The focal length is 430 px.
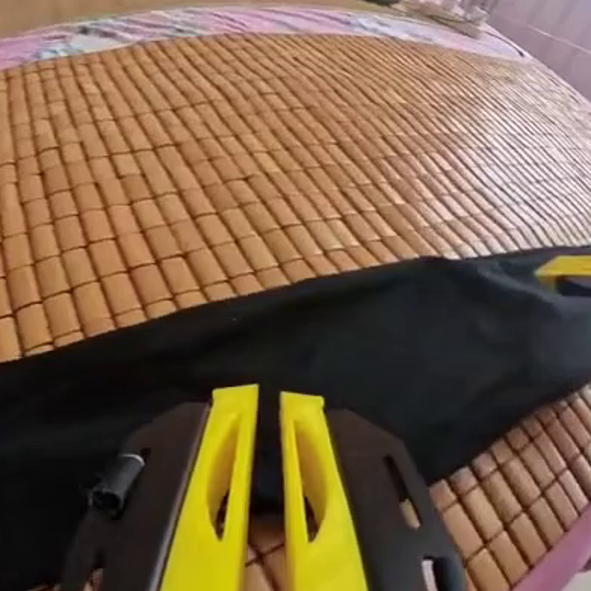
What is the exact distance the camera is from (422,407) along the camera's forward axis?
327 millimetres

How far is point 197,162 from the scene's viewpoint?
1.549ft

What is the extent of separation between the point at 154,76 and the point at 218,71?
3.83 inches

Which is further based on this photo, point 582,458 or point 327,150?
point 327,150

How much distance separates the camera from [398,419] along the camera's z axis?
0.32 meters

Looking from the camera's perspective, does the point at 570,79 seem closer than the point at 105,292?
No

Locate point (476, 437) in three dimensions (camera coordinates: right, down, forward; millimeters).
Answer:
(154, 113, 325)

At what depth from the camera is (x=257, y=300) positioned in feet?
1.18

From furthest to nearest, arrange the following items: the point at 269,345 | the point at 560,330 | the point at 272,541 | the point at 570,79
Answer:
1. the point at 570,79
2. the point at 560,330
3. the point at 269,345
4. the point at 272,541

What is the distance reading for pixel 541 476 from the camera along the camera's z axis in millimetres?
318

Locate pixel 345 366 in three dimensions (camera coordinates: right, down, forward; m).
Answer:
(0.040, 0.056, 0.336)

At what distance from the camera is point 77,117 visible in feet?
1.61

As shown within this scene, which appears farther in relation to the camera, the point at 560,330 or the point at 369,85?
the point at 369,85

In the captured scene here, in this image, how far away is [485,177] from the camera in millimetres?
606

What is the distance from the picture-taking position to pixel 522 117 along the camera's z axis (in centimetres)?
83.1

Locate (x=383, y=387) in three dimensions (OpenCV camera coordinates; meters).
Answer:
(0.071, 0.072, 0.330)

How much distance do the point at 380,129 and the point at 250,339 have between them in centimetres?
42.7

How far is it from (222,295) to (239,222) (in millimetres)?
95

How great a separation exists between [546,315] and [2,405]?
20.57 inches

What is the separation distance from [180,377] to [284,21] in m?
0.85

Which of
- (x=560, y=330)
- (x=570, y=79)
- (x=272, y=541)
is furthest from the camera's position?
(x=570, y=79)

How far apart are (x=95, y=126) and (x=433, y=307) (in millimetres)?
448

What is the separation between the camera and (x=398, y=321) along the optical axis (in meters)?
0.38
